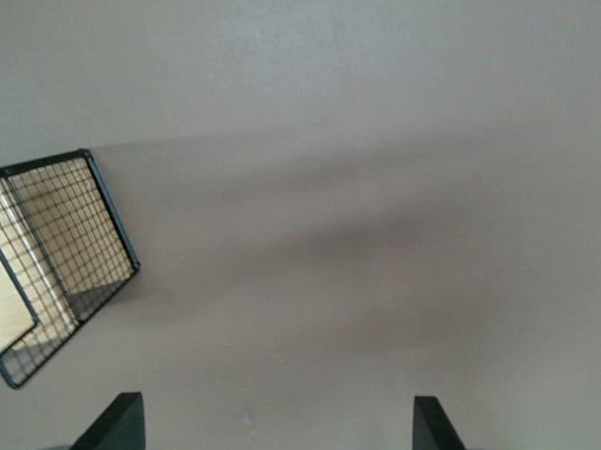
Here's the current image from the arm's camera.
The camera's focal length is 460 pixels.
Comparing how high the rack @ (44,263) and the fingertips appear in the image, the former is higher.
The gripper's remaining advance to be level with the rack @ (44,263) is 0.252 meters.
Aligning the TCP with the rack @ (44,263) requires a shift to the left.
